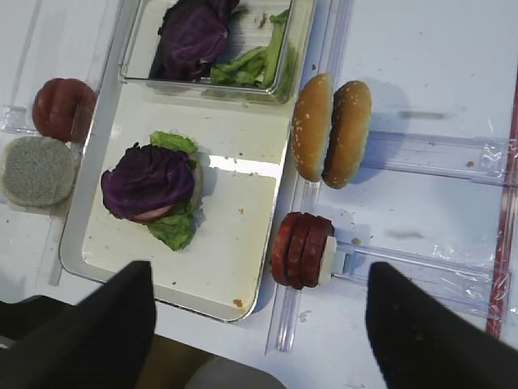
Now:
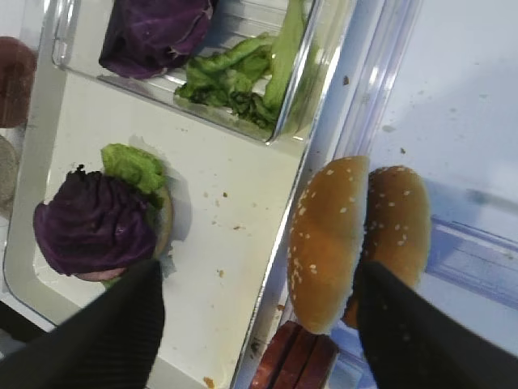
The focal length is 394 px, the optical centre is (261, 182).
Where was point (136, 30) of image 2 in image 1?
[175, 55]
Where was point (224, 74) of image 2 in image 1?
[235, 75]
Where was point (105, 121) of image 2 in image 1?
[148, 125]
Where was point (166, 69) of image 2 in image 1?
[195, 80]
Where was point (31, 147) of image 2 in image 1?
[90, 150]
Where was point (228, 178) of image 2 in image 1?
[242, 142]
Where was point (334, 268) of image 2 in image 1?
[320, 112]
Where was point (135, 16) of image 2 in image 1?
[173, 47]
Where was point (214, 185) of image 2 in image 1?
[232, 149]
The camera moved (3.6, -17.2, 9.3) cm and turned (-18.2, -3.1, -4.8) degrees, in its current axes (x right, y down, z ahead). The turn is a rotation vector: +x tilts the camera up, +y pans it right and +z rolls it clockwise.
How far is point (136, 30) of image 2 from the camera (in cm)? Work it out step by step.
Match in image 1: (175, 55)
Lens distortion: small
Without the rotation = (175, 55) rotated by (18.2, 3.1, 4.8) degrees = (202, -110)
Disparity in y = -110 - 30 = -140 px
Pixels from centre = -110 - 182 = -292 px
Depth = (focal length · move down - pixels from centre · move ahead) / disparity = (394 · (-17.2) - (-292) · 9.3) / (-140) = (-6776.8 - (-2715.6)) / (-140) = -4061.2 / (-140) = 29.0 cm
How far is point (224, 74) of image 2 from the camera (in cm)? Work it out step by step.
Match in image 1: (235, 75)
Lens distortion: small
Without the rotation = (235, 75) rotated by (18.2, 3.1, 4.8) degrees = (270, -79)
Disparity in y = -79 - 74 = -153 px
Pixels from centre = -79 - 182 = -261 px
Depth = (focal length · move down - pixels from centre · move ahead) / disparity = (394 · (-17.2) - (-261) · 9.3) / (-153) = (-6776.8 - (-2427.3)) / (-153) = -4349.5 / (-153) = 28.4 cm
